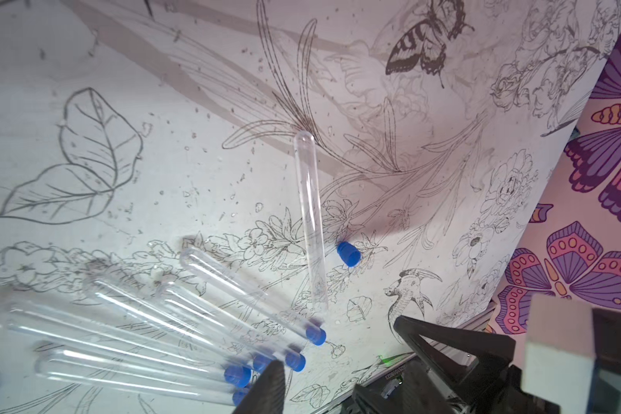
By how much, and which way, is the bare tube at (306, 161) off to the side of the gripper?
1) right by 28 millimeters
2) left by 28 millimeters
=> 2
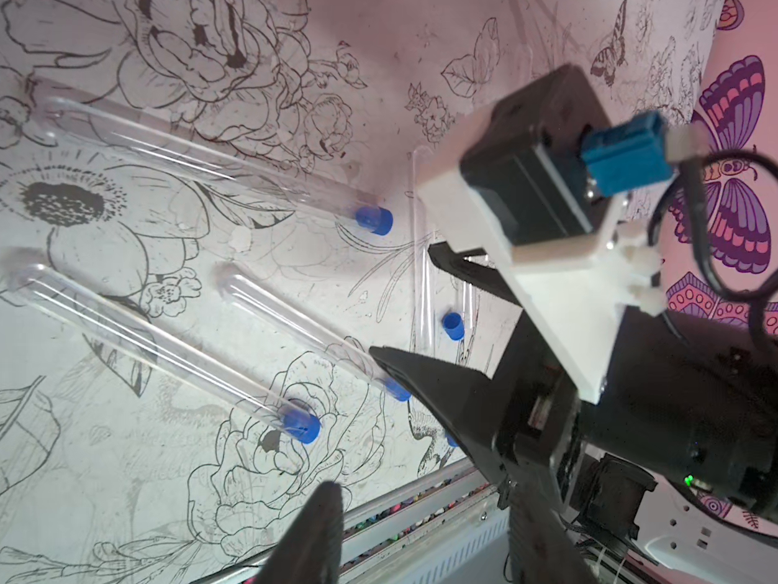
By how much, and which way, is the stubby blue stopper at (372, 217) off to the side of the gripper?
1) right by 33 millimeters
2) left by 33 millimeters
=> 2
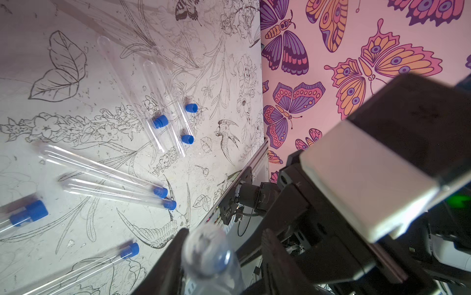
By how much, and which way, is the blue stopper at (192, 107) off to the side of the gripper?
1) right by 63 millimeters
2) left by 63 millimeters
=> 2
